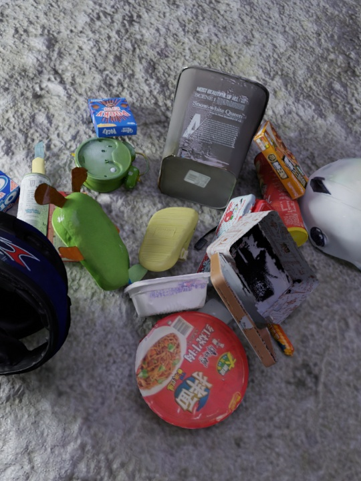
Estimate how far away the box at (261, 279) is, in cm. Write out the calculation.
Edges: (205, 250), (275, 360)
Physical span across the view ≈ 22.4 cm
Span in pixels = √((275 − 205)² + (360 − 250)²) = 130 px
Focal length ≈ 610 px
Distance = focal length × physical span / span in pixels = 610 × 22.4 / 130 = 105.1 cm
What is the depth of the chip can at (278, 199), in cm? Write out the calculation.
Edges: (253, 161), (308, 236)
Physical span across the view ≈ 19.3 cm
Span in pixels = √((308 − 253)² + (236 − 161)²) = 93 px
Distance = focal length × physical span / span in pixels = 610 × 19.3 / 93 = 126.6 cm
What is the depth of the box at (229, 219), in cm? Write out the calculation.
Edges: (197, 271), (268, 203)
Physical span across the view ≈ 19.1 cm
Span in pixels = √((268 − 197)² + (271 − 203)²) = 98 px
Distance = focal length × physical span / span in pixels = 610 × 19.1 / 98 = 118.9 cm
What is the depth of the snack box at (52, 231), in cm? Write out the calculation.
Edges: (58, 191), (73, 262)
Physical span across the view ≈ 14.2 cm
Span in pixels = √((73 − 58)² + (262 − 191)²) = 73 px
Distance = focal length × physical span / span in pixels = 610 × 14.2 / 73 = 118.7 cm
